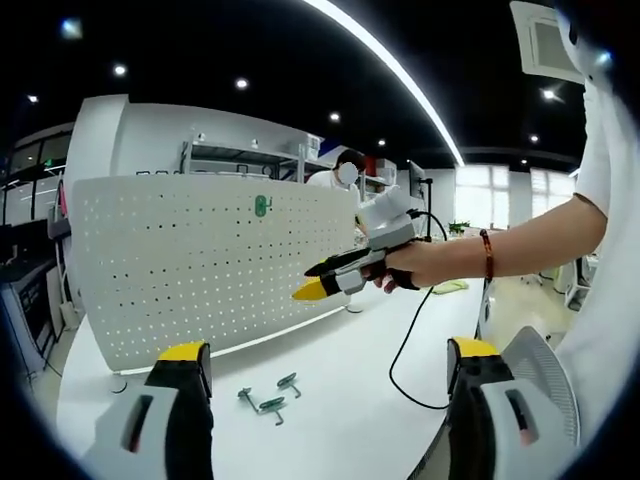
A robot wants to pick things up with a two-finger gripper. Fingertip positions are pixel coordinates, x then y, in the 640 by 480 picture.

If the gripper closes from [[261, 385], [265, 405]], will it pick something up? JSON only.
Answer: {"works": false, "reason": "misses"}

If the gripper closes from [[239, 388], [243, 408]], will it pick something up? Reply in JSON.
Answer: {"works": true}

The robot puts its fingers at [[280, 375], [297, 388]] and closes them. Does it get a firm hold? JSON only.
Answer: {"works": true}

